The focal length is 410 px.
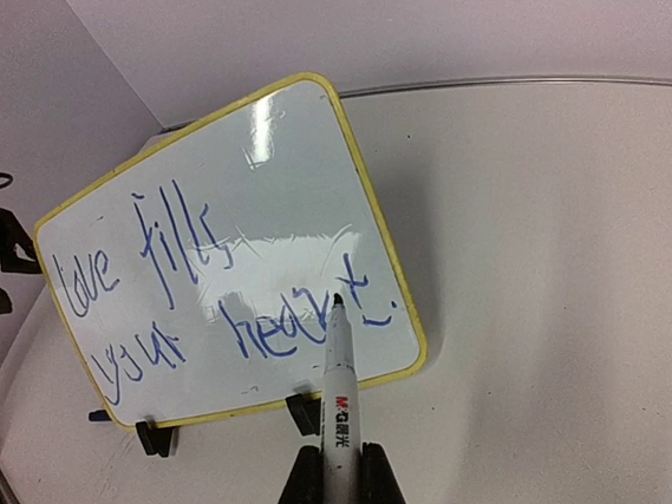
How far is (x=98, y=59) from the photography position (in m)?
0.720

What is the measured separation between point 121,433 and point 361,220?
341mm

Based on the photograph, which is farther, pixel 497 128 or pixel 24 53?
pixel 24 53

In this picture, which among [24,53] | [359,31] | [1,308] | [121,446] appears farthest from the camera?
[24,53]

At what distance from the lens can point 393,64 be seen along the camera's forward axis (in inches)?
21.84

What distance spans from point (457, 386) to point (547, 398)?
0.064 meters

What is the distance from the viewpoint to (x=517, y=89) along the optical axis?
0.429 m

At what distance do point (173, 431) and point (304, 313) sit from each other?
196 millimetres

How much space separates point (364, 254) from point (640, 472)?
0.230 metres

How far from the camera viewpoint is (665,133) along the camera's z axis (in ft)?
0.999

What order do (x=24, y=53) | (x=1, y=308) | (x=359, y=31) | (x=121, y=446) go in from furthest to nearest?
(x=24, y=53)
(x=359, y=31)
(x=121, y=446)
(x=1, y=308)

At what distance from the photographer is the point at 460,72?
52.3 cm

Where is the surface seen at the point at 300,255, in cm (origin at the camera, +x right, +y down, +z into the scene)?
(-2.3, 0.2, 26.0)

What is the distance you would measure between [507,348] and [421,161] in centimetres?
22.6

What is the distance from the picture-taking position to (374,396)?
0.941ft

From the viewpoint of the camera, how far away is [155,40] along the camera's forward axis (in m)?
0.660

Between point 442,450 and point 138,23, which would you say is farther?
point 138,23

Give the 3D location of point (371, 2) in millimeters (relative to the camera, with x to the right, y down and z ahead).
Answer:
(47, -337, 480)

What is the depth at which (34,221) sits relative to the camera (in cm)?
64.5

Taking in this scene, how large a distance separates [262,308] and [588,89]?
1.394ft

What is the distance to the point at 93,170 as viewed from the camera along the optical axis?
753mm

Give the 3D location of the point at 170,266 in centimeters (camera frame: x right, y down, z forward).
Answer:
(-12.0, 1.0, 27.9)

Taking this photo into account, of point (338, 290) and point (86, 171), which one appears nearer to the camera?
point (338, 290)
